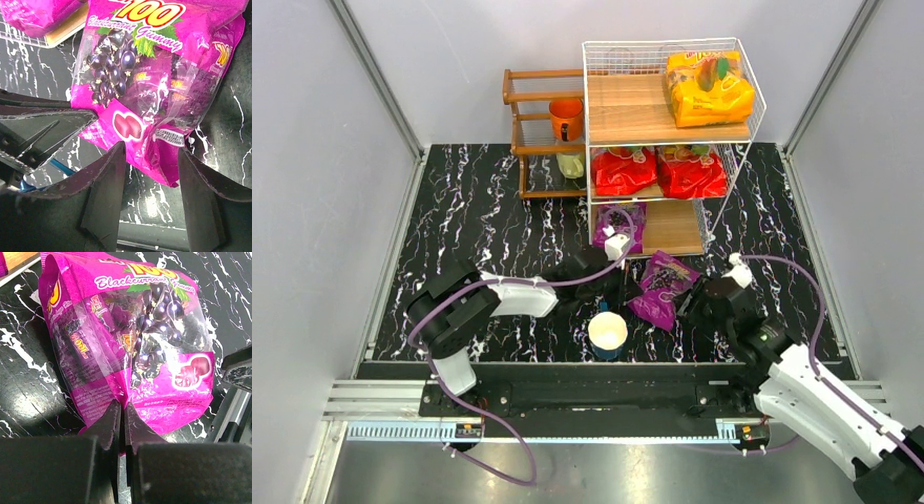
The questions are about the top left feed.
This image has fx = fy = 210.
[request] How far does the purple candy bag at pixel column 155, row 73 lie from the point of view of this shot? [cm] Roughly is fine. Tell me briefly.
[reply] 15 cm or so.
